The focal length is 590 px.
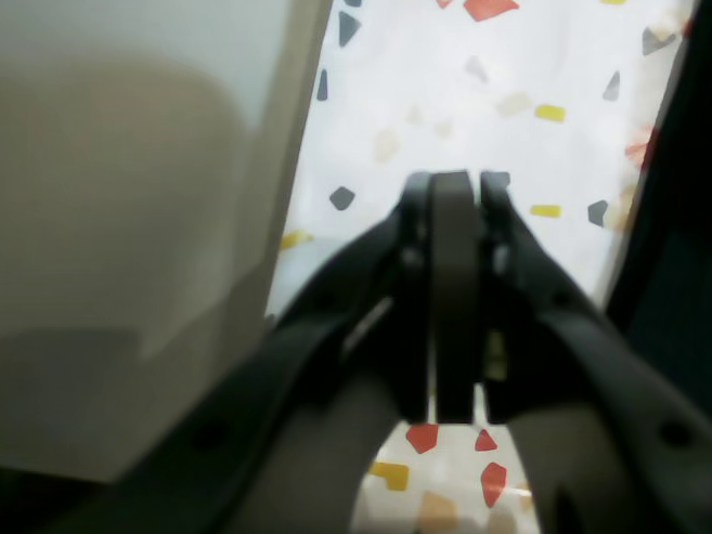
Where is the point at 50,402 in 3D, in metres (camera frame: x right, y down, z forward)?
(-0.091, 0.041, 0.198)

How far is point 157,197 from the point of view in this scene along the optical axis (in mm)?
191

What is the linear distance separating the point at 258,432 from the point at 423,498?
12.7cm

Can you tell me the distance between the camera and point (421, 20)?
17.3cm

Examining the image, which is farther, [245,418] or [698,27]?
[698,27]

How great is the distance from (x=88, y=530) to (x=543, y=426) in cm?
5.6

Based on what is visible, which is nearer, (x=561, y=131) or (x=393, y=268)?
(x=393, y=268)

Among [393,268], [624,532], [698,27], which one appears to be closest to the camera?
[624,532]

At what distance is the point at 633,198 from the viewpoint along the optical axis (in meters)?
0.175

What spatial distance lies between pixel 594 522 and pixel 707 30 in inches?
6.41

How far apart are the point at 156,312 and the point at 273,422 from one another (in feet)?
0.446

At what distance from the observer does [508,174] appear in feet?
0.581

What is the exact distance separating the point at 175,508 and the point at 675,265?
0.533 ft

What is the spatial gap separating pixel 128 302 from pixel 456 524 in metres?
0.121

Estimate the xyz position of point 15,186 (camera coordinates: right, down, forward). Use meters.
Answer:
(-0.101, -0.025, 0.194)

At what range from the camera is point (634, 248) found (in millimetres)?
175

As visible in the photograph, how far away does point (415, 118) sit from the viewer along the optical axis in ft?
0.580

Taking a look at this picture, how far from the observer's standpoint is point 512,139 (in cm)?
17.8

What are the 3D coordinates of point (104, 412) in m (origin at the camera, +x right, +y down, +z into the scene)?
(-0.076, 0.044, 0.198)

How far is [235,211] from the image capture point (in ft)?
0.622

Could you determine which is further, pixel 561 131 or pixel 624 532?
pixel 561 131

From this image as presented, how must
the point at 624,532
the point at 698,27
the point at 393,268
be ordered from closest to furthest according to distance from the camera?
1. the point at 624,532
2. the point at 393,268
3. the point at 698,27

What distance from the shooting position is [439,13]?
174mm
